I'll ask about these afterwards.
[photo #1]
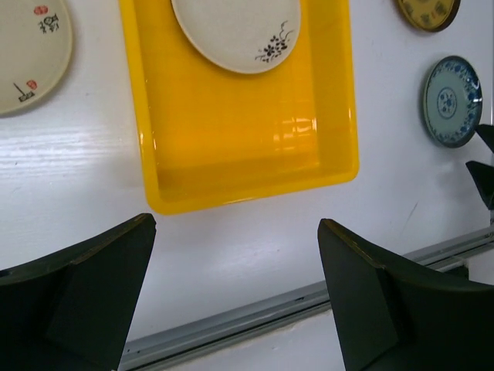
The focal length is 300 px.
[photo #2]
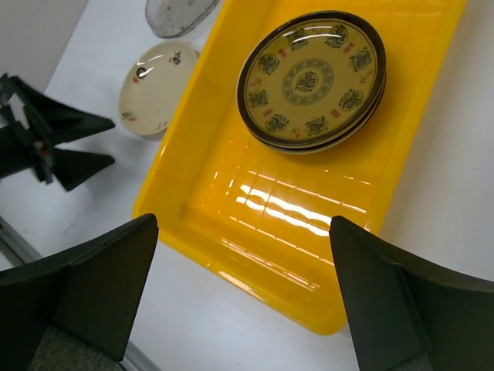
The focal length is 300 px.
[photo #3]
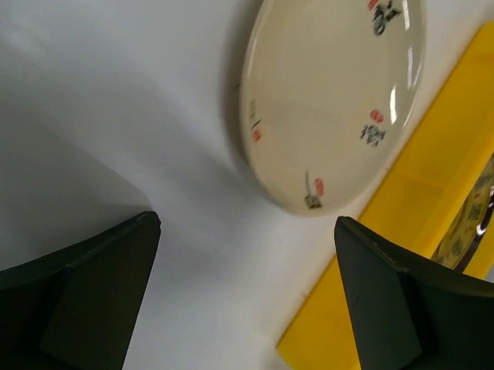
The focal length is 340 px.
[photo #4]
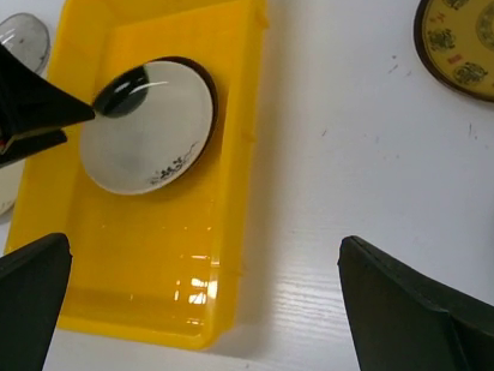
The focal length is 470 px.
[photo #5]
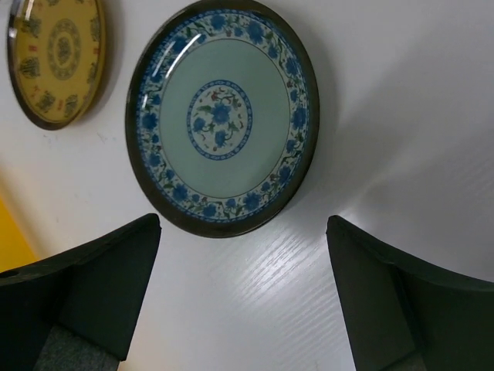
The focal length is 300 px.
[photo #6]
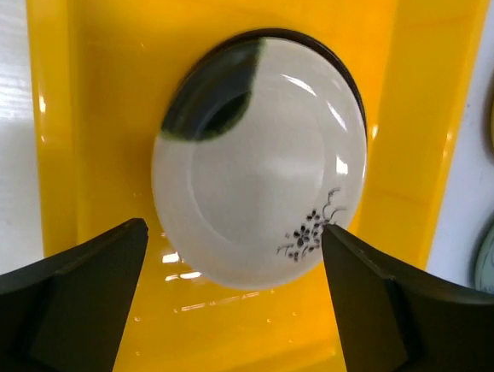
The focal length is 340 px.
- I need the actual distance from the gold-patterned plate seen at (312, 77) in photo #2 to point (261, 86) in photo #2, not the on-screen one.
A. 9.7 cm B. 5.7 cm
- B
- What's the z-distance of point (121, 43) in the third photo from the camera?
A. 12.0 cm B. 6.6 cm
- A
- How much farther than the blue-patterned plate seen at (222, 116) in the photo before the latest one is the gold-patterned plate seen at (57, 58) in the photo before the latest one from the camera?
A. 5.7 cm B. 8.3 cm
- B
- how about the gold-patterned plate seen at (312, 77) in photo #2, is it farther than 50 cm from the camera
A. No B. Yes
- A
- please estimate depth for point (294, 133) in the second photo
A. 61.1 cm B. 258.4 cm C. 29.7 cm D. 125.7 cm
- C
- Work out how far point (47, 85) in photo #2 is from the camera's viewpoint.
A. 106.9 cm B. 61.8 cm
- B
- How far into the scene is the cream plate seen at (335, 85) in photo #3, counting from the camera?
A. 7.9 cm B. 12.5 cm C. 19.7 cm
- C
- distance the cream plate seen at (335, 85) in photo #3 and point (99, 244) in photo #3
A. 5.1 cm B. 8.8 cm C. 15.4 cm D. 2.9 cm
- C
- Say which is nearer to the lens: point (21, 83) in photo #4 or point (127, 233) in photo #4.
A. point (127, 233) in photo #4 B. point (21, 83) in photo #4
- B
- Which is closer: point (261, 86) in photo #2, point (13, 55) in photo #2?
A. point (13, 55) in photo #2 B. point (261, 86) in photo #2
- B
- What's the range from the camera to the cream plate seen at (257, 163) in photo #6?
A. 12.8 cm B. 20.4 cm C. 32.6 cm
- B
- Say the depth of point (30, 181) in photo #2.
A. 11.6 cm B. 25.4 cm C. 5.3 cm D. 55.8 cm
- D
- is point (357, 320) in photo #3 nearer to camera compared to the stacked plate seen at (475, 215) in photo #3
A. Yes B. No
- A
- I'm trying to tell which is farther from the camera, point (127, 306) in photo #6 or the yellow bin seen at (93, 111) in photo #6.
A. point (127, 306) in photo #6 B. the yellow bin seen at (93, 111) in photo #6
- B
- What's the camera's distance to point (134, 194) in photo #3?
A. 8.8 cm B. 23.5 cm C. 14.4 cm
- C
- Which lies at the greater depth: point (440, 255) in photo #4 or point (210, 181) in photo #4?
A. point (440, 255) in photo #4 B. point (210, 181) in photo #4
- B
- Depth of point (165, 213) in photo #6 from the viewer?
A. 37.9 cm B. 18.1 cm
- B
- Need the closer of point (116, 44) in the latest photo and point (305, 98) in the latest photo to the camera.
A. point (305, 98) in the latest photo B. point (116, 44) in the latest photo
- B
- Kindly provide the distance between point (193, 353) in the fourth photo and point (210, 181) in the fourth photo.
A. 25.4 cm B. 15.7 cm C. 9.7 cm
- B
